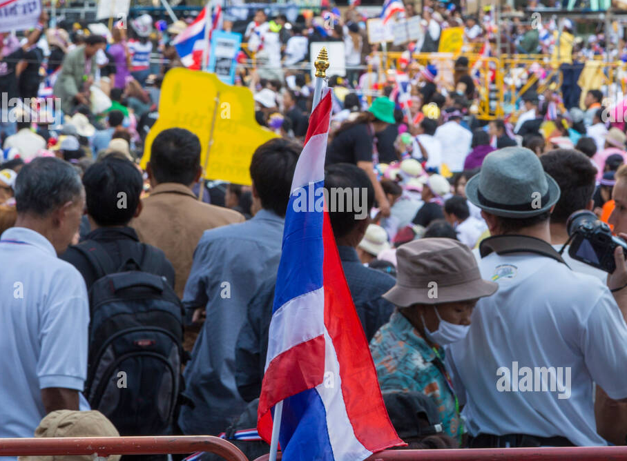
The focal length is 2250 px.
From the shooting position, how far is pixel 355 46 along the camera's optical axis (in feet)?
146

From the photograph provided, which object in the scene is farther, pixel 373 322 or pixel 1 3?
pixel 1 3

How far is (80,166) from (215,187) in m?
2.82

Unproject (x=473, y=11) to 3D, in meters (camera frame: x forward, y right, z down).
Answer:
(73.35, 5.21, -7.14)

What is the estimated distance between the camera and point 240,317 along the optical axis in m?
8.24

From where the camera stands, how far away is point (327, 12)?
176ft

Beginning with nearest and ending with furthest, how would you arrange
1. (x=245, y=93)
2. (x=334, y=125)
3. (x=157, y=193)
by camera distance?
1. (x=157, y=193)
2. (x=245, y=93)
3. (x=334, y=125)

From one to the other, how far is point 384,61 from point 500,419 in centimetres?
3260

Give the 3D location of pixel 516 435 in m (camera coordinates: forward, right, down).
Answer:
(6.30, 0.57, 0.57)

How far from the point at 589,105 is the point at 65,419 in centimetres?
2711

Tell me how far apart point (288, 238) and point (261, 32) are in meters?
41.6

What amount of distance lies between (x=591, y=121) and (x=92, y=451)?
2570cm

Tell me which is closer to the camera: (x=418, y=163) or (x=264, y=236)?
(x=264, y=236)

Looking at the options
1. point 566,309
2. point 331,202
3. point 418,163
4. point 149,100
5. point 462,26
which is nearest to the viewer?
point 566,309

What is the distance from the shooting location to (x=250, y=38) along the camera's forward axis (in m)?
47.2

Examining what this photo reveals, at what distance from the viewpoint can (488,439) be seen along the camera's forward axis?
6.40 m

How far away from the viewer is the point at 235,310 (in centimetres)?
823

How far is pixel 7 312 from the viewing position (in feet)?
22.5

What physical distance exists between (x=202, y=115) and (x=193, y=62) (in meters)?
9.73

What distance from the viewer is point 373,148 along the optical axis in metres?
19.4

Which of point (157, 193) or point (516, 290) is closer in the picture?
point (516, 290)

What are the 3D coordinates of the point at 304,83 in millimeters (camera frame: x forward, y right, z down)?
(36474, -151, -2375)

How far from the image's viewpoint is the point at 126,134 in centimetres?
2241
